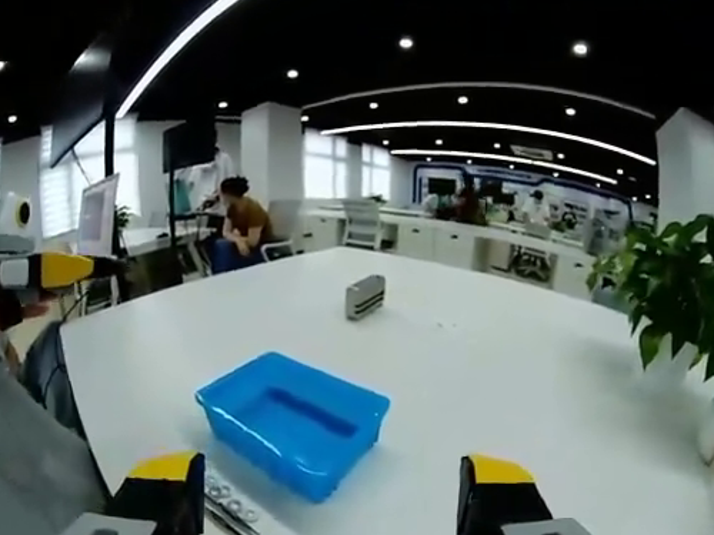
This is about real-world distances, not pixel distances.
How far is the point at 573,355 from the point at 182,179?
6.911 ft

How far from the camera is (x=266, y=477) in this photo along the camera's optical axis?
8.52 inches

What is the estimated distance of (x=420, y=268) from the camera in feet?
3.41

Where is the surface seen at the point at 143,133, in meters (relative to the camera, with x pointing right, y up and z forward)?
(-2.877, 2.033, 3.156)

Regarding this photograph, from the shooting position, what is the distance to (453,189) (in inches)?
195.33

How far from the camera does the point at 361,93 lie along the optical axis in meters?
3.67

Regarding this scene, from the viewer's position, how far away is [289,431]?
0.28 m

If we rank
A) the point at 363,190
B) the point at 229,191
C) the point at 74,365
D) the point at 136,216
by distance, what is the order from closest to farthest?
the point at 74,365 → the point at 229,191 → the point at 136,216 → the point at 363,190

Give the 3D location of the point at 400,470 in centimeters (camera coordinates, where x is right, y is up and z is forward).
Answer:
(4.6, -19.1, 23.9)

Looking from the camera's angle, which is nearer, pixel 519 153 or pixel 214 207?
pixel 214 207

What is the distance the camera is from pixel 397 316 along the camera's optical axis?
0.62 metres

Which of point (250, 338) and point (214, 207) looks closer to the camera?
point (250, 338)

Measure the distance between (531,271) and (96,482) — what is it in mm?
5037

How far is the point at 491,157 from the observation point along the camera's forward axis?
17.344 ft

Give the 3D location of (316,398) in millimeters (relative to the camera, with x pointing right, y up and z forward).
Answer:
(-44, -146, 312)

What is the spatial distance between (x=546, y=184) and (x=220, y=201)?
5.54 metres

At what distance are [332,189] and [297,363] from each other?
576.4 cm

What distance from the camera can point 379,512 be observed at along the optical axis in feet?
0.62

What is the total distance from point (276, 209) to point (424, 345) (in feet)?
7.09

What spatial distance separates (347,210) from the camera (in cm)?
313.3

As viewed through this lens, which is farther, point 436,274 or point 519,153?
point 519,153

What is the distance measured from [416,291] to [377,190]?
5.49 m

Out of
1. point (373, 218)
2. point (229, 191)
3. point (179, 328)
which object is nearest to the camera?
point (179, 328)
